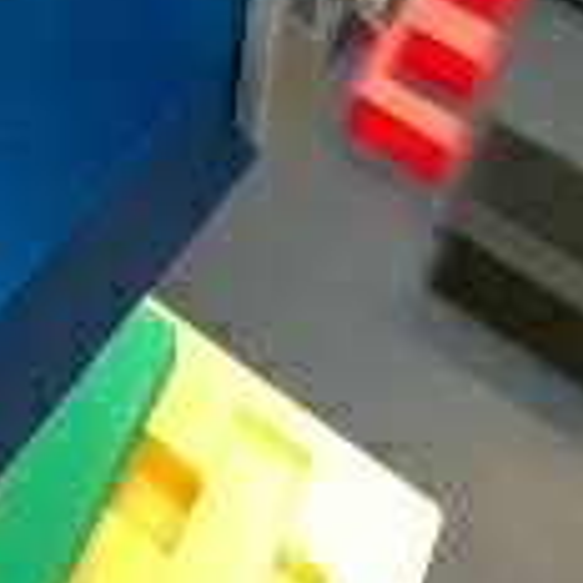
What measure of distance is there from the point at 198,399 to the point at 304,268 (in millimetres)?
125

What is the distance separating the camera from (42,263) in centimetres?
12.3

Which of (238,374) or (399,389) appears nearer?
(238,374)

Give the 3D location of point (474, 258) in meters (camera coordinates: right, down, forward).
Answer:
(0.100, -0.015, 0.468)

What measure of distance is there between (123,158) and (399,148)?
40.9 cm

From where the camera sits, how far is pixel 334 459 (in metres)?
0.39

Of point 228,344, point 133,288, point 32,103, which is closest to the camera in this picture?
point 32,103

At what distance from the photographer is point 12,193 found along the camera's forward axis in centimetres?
12.6

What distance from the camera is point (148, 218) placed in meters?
0.15

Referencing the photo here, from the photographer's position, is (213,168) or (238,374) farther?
(238,374)

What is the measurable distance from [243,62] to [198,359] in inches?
10.14

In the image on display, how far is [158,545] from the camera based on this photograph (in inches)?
15.02

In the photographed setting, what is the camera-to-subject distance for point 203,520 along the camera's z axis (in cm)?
36.9

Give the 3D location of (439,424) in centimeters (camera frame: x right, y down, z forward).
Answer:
(7.9, 5.4, 46.7)

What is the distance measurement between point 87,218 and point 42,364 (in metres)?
0.02

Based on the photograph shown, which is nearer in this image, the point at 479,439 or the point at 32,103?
the point at 32,103

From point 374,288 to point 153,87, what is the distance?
0.36m

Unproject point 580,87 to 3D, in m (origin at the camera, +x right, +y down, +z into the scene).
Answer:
(0.199, -0.108, 0.587)

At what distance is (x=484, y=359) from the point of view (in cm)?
48.9

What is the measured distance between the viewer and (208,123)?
0.15 m

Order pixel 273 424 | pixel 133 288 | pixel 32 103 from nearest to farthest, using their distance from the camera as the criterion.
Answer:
pixel 32 103
pixel 133 288
pixel 273 424

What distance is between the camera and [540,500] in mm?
462

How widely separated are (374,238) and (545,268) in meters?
0.10
